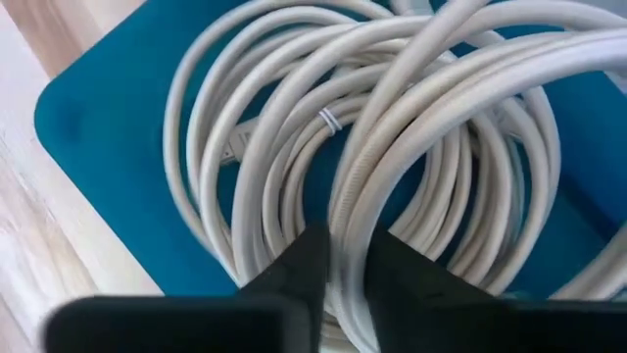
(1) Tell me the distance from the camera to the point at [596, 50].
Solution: 8.4 cm
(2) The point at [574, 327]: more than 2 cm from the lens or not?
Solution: yes
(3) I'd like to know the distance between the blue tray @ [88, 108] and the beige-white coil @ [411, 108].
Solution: 13.7 cm
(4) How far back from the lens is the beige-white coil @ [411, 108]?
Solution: 9.3 cm
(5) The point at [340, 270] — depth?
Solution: 10.4 cm
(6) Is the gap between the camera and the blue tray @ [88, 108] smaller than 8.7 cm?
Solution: no
